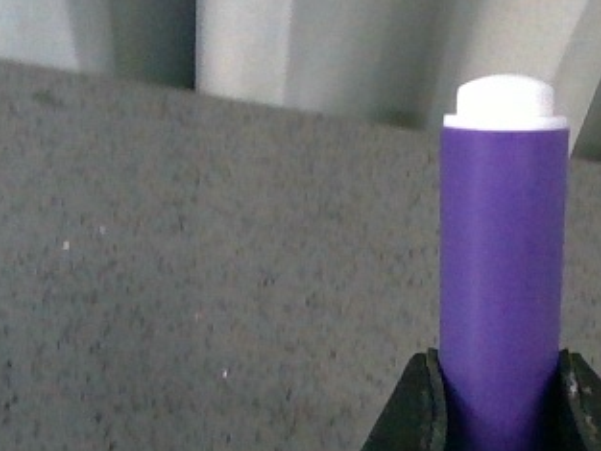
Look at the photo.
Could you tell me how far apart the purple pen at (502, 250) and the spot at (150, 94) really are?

31.7 centimeters

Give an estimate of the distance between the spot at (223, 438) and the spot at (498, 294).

17.0 centimeters

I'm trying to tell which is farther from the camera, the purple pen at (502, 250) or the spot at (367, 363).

the spot at (367, 363)

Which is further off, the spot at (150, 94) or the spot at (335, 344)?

the spot at (150, 94)

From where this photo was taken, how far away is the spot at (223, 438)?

23.9 centimeters

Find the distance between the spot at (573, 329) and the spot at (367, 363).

9.0 centimeters

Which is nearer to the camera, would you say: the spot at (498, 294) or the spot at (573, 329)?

the spot at (498, 294)

